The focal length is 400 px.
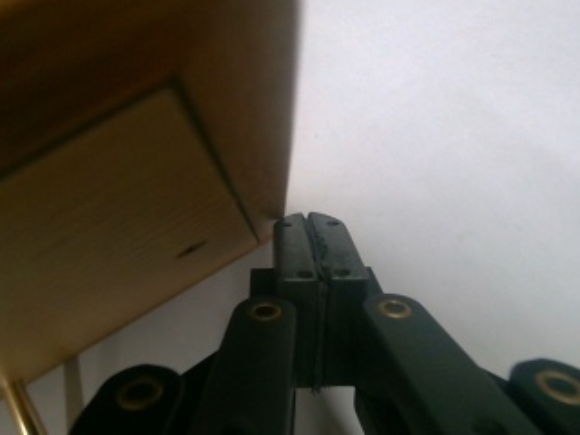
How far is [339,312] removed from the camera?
0.076 metres

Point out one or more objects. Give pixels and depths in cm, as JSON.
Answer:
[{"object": "brass stand peg", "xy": [26, 405], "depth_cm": 9.6}]

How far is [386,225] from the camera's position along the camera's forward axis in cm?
12.8

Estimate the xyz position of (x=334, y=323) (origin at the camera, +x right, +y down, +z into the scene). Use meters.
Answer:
(0.008, 0.020, 0.076)

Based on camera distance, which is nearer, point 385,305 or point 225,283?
point 385,305

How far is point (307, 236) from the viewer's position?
9.1 cm

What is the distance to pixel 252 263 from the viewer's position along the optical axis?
110mm

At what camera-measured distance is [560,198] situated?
0.122 meters

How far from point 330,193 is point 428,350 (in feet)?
0.275

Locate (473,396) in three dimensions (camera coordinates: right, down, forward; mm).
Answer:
(23, 23, 51)

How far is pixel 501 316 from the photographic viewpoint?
0.359 ft

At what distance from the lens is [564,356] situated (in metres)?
0.102

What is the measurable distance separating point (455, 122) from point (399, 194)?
0.119 ft

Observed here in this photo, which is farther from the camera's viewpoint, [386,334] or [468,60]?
[468,60]

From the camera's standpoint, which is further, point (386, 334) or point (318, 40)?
point (318, 40)

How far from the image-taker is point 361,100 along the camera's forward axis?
156 millimetres

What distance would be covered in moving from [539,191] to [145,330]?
0.422 ft

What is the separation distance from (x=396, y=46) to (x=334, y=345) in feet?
0.449
